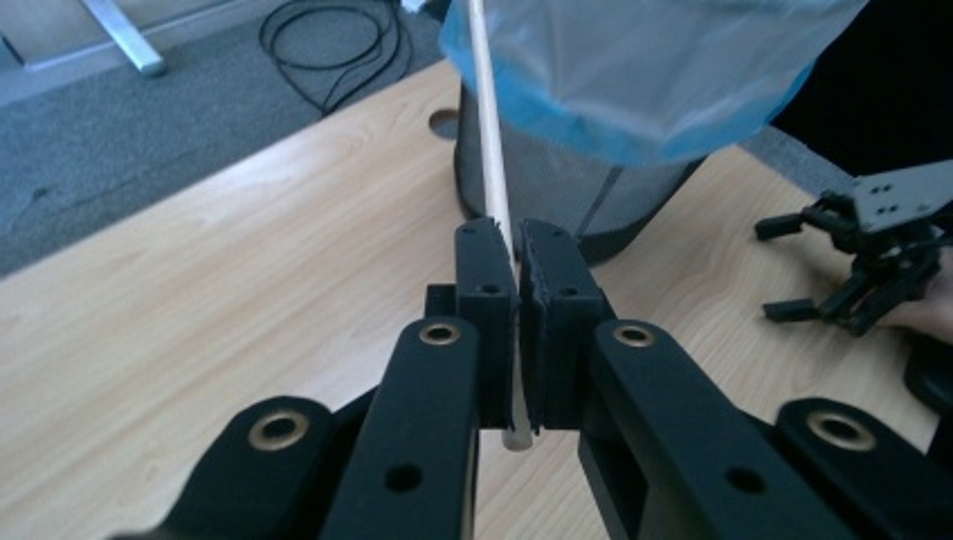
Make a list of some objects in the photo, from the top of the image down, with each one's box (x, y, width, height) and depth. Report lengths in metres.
- black cable: [258, 0, 156, 117]; 1.599 m
- blue plastic bag: [441, 0, 424, 166]; 0.237 m
- trash bin: [454, 86, 247, 177]; 0.368 m

